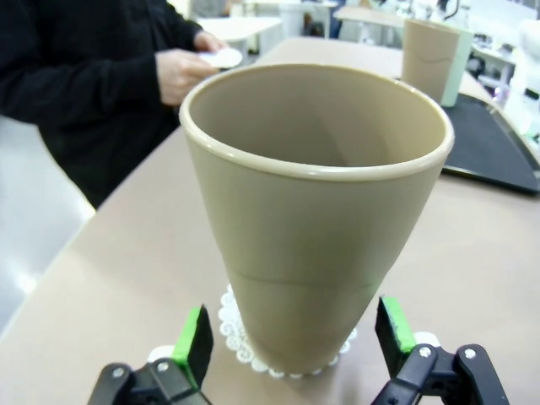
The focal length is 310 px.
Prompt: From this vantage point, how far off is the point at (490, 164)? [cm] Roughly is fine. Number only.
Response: 35

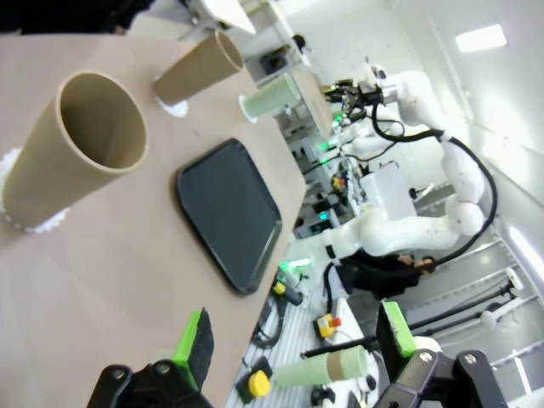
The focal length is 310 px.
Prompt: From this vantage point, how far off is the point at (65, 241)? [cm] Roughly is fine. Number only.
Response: 29

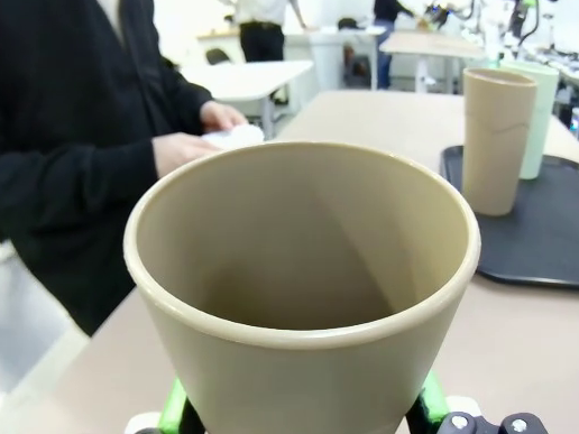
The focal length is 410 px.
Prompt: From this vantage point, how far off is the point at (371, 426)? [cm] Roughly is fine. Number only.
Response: 8

